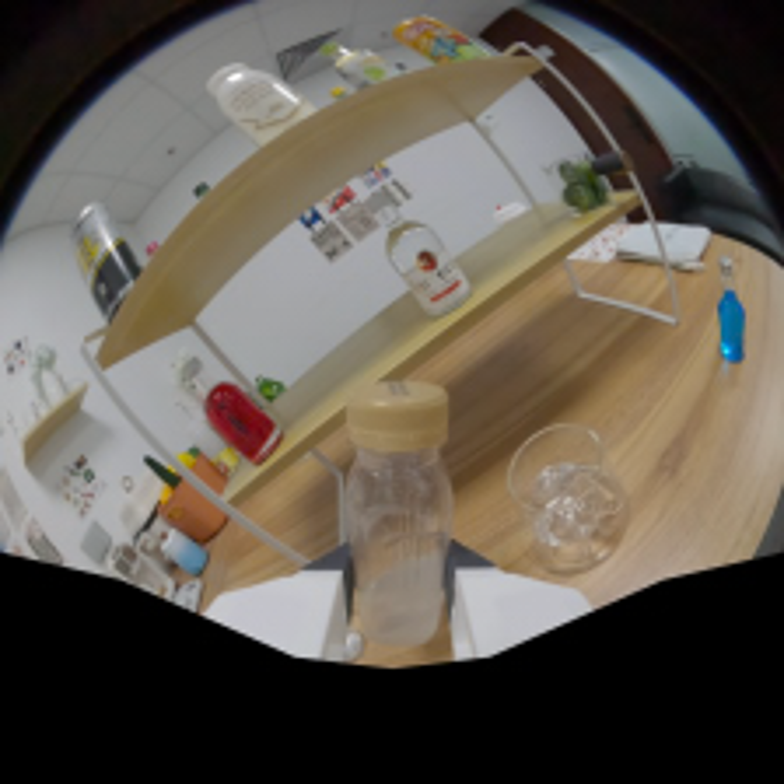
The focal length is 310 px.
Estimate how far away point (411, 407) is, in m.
0.084
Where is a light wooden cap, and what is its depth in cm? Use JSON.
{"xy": [386, 414], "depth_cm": 8.5}
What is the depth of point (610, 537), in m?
0.143
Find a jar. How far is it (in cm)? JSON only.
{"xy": [397, 488], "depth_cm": 9.0}
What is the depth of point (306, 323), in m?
1.953
